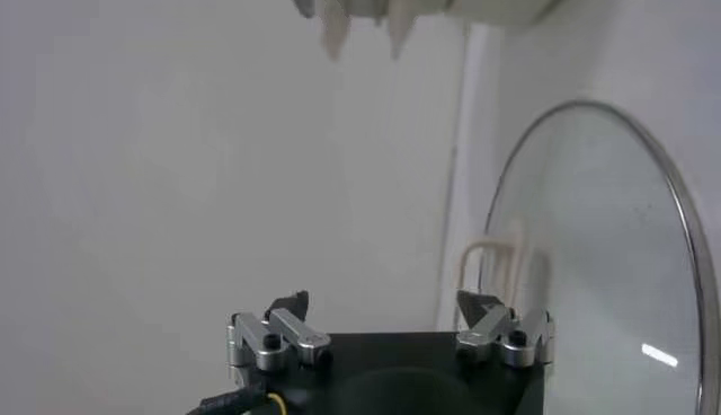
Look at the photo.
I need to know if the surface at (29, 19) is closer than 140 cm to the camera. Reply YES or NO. YES
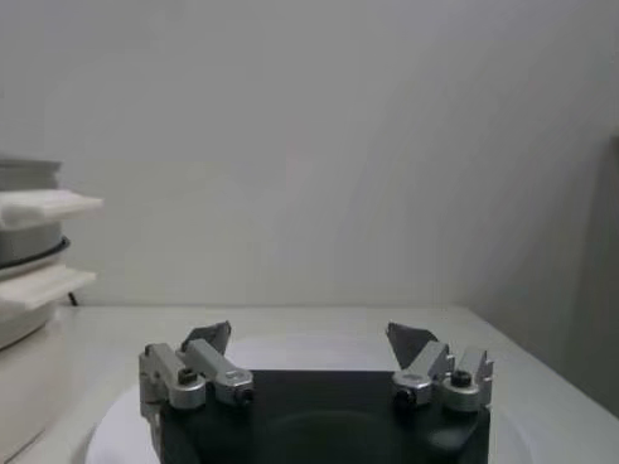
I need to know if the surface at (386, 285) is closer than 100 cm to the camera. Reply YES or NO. YES
